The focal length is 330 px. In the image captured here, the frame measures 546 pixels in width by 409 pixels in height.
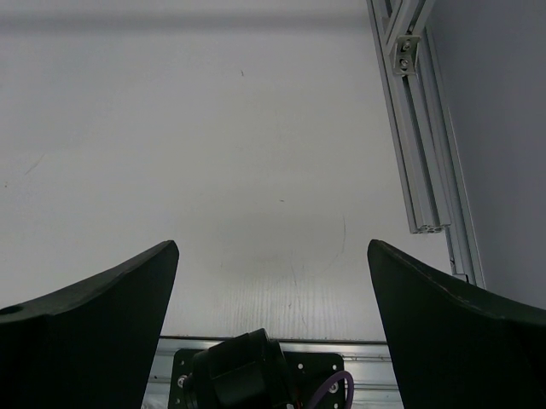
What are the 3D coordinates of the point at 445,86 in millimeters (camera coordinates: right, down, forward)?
(274, -195, 525)

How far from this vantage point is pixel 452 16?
50.5 cm

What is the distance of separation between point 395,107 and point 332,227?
20.9cm

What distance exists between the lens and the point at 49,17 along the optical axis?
620mm

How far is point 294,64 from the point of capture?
562 millimetres

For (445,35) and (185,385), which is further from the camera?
(445,35)

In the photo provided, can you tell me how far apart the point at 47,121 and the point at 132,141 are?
0.153 m

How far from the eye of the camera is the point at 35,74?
0.569m

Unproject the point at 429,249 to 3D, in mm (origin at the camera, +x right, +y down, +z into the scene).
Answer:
(207, 54, 441)

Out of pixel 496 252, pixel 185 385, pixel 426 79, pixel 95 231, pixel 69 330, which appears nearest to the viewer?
pixel 69 330

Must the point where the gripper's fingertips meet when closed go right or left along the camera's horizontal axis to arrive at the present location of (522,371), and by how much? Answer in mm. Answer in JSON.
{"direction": "right", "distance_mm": 45}

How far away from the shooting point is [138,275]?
109 mm

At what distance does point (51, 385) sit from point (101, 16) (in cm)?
73.4

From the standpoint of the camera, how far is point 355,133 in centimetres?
50.7

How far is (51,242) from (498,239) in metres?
0.594

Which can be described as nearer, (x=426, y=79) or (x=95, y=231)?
(x=95, y=231)

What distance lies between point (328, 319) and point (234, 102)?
14.07 inches

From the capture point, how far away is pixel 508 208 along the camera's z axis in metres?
0.398

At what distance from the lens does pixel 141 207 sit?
1.550 ft

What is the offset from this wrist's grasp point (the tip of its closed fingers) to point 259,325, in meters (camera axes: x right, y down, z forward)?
(-0.016, 0.127, 0.261)

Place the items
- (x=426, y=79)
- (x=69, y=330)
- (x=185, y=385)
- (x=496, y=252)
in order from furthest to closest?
(x=426, y=79) > (x=496, y=252) > (x=185, y=385) > (x=69, y=330)

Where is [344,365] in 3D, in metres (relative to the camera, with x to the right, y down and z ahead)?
(0.083, 0.186, 0.390)

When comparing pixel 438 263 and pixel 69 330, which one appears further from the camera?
pixel 438 263

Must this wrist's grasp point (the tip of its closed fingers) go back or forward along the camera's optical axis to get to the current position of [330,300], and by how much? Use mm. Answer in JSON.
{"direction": "forward", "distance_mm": 271}

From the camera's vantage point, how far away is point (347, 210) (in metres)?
0.462

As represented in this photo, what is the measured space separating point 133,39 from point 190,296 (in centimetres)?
47.4

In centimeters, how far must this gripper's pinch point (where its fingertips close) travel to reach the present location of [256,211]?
31.7
